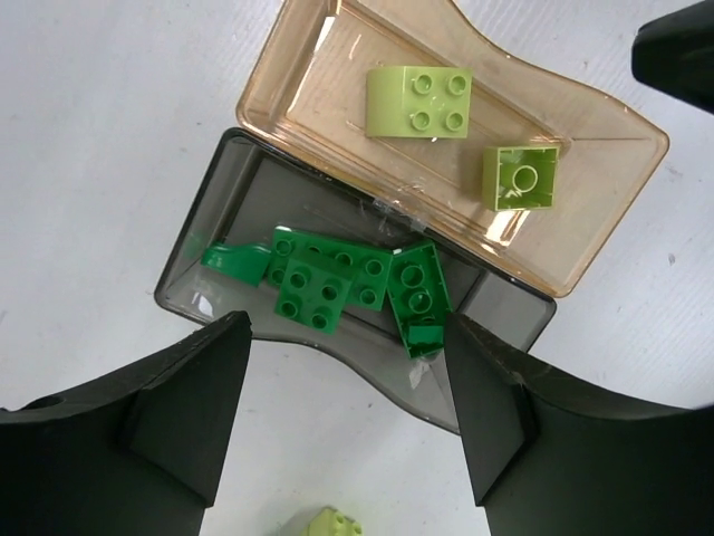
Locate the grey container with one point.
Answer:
[206,223]

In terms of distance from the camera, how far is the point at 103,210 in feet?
0.741

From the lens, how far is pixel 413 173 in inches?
9.20

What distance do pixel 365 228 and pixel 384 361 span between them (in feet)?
0.270

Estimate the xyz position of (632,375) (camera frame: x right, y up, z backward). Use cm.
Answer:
(18.1, -6.8, -28.8)

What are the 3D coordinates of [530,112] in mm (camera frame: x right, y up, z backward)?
(90, 86, -229)

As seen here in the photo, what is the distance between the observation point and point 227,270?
0.221m

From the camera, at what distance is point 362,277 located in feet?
0.732

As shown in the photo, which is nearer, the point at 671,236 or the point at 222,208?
the point at 222,208

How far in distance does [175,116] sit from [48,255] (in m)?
0.102

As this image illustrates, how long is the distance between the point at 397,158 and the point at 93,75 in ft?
0.503

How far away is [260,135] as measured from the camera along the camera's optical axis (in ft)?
0.525

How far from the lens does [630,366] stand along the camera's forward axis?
0.938 feet

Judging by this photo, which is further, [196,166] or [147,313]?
[147,313]

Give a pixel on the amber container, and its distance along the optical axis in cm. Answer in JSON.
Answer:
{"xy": [318, 94], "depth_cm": 21.8}

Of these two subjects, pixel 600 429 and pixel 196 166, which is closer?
pixel 600 429

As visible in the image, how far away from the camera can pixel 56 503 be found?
6.1 centimetres

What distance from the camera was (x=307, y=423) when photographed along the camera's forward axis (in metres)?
0.277
